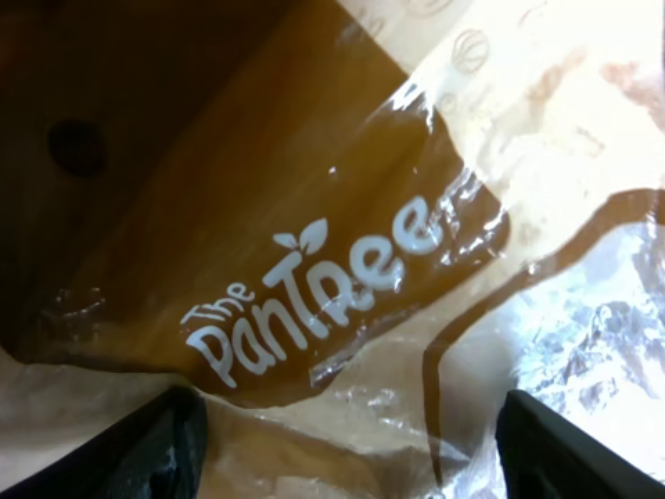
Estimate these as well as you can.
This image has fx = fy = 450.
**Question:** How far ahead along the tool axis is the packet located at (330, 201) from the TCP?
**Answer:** approximately 0.007 metres

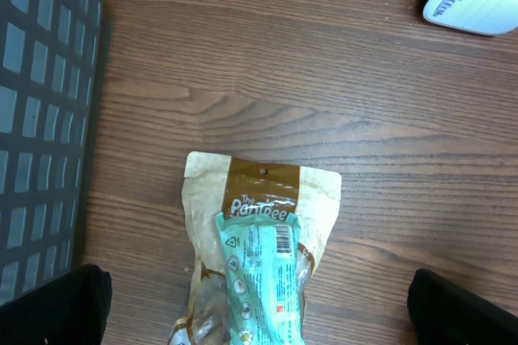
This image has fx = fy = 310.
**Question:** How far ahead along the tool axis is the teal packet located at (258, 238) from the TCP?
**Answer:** approximately 0.144 metres

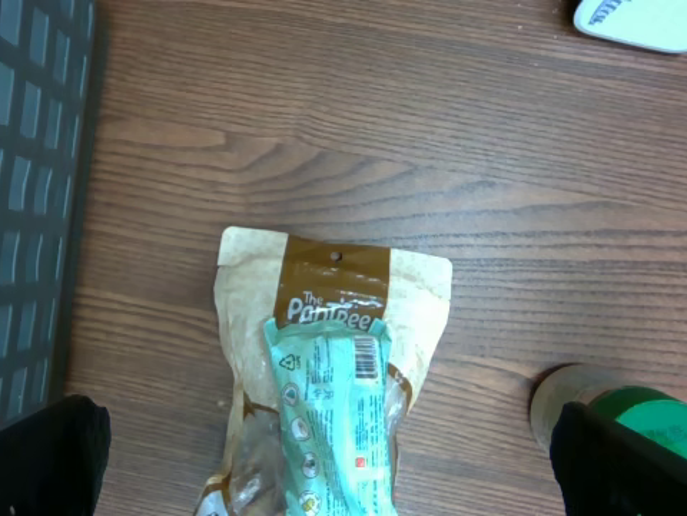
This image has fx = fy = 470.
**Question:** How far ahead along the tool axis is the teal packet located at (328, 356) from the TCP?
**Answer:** approximately 0.144 metres

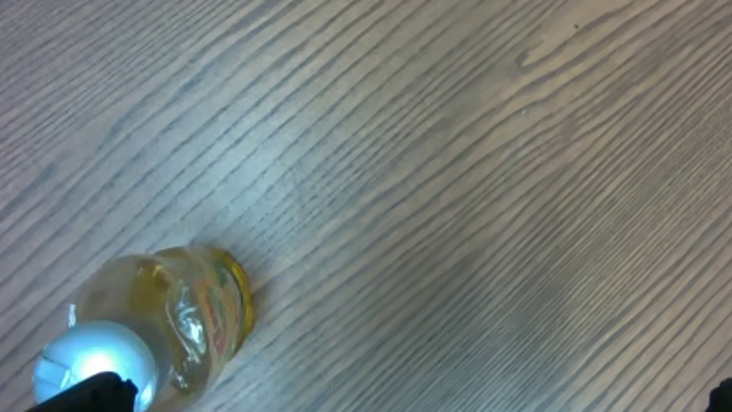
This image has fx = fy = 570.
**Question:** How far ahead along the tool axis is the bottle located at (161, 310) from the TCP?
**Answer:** approximately 0.083 metres

